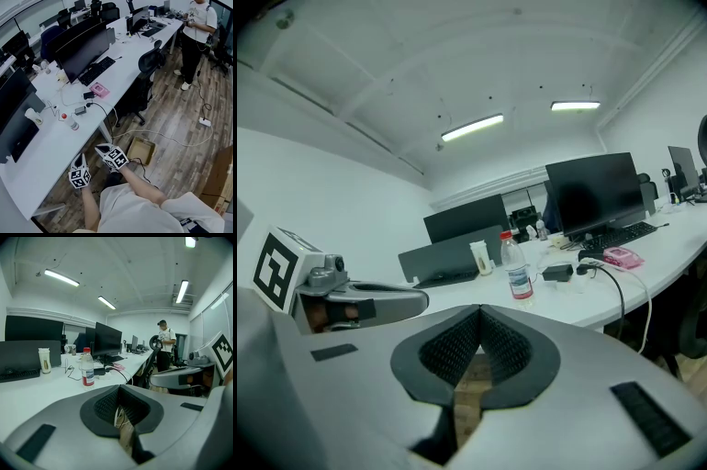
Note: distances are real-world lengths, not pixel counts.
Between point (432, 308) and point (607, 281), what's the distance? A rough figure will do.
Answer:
Close to 2 ft.
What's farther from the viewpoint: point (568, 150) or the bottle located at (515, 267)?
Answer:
I think point (568, 150).
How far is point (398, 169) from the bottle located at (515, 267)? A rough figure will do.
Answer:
~11 ft
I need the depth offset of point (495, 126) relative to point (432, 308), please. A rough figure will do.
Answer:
8 ft farther.
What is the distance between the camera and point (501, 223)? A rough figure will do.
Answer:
Approximately 3 ft.
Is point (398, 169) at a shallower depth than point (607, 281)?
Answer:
no
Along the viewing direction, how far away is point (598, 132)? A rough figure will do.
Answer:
8 ft.
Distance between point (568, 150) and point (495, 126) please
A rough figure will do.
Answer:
That's roughly 6 ft.
